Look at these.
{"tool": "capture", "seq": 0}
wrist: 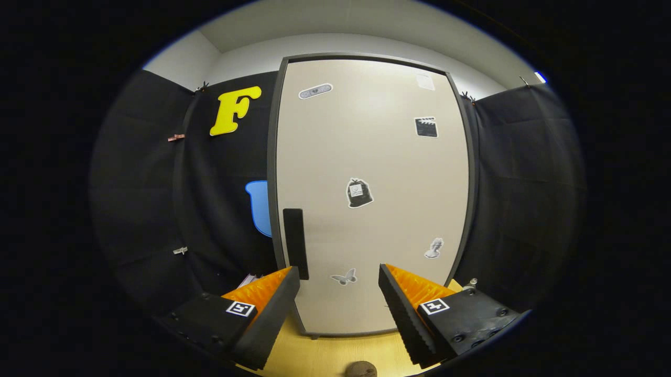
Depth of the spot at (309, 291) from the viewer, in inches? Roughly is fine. 12 inches
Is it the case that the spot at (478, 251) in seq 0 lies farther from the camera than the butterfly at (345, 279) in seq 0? yes
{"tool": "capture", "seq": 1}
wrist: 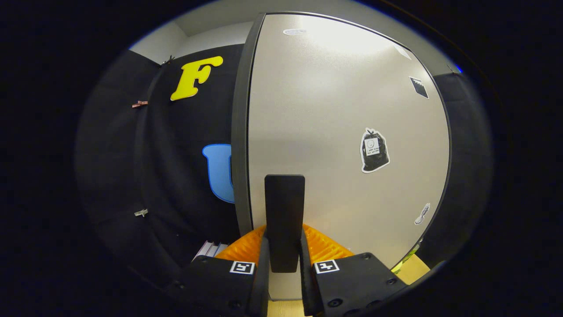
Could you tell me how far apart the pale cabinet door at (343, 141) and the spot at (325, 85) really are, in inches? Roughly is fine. 3 inches
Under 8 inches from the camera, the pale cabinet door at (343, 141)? yes
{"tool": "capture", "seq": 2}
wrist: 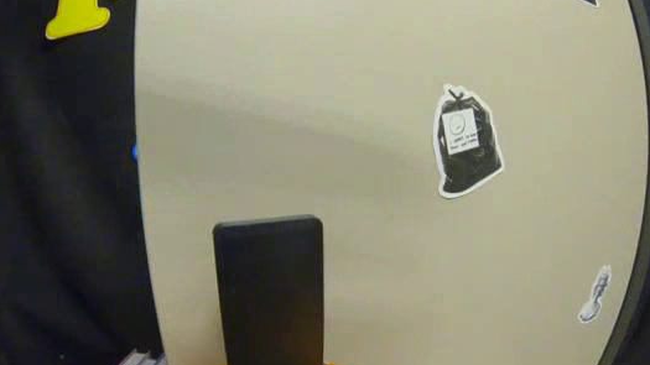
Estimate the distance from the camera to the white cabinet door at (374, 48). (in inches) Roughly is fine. 6 inches
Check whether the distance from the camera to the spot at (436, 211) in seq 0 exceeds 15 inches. no
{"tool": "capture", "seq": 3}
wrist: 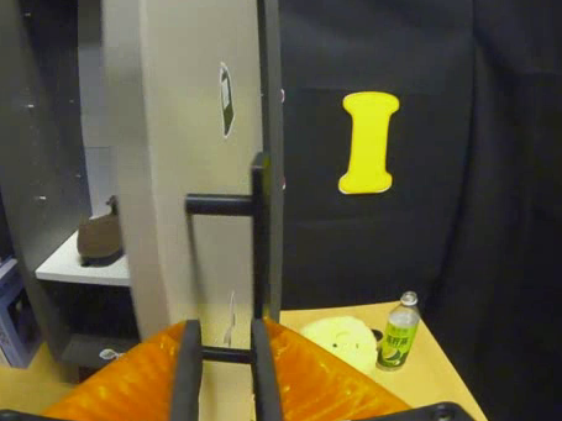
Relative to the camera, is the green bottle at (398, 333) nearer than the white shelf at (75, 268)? no
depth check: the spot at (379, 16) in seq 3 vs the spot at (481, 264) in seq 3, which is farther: the spot at (481, 264) in seq 3
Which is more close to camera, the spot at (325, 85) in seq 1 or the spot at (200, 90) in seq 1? the spot at (325, 85) in seq 1
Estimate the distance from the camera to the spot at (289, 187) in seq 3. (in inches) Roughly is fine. 39 inches
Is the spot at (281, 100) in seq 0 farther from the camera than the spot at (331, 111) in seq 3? no
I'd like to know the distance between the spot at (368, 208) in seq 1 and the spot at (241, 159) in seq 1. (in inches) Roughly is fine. 6 inches
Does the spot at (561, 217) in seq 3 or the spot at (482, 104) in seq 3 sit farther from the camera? the spot at (482, 104) in seq 3
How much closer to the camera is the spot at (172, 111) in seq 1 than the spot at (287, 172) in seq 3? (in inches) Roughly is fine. 18 inches
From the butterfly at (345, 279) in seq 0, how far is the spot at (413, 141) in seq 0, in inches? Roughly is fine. 12 inches
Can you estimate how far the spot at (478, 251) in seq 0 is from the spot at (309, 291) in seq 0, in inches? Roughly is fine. 41 inches
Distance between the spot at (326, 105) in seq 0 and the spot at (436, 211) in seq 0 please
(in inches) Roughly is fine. 11 inches
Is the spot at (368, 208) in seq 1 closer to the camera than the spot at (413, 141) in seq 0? yes
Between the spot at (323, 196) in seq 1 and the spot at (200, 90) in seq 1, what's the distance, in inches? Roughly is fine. 30 inches
